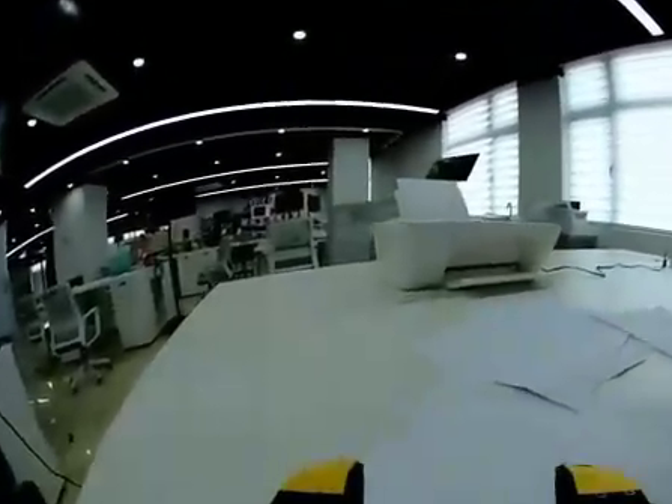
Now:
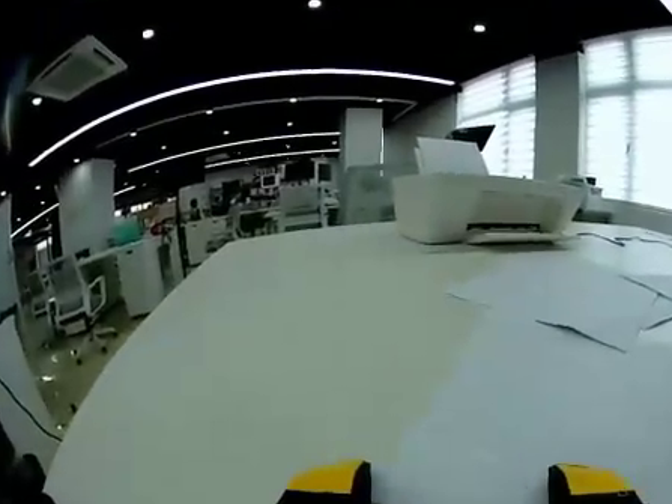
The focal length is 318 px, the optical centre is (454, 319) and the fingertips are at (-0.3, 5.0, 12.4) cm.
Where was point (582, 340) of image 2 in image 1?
[538, 401]
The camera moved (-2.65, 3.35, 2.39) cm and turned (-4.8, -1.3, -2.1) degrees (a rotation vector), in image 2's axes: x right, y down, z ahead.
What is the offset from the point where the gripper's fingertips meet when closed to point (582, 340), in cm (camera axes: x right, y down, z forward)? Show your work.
Match in image 1: (538, 401)
Lens distortion: too large to triangulate
Estimated depth ≈ 24.8 cm
Right of the camera ≈ 10.6 cm
Down from the camera ≈ 1.8 cm
Offset = (right, down, depth) - fingertips = (10.6, 1.8, 24.8) - (-0.3, 5.0, 12.4) = (10.9, -3.2, 12.4) cm
Between the fingers? no
